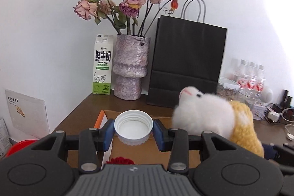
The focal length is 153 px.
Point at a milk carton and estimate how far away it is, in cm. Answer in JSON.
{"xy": [103, 64], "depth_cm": 57.2}
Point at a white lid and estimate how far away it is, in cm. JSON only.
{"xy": [133, 127], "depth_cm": 14.0}
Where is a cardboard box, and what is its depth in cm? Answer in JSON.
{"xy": [135, 152], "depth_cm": 31.6}
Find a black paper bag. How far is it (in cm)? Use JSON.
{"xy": [186, 64], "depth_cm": 51.7}
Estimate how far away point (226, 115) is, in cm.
12.3
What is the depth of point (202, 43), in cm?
48.9
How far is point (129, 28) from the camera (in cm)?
48.9
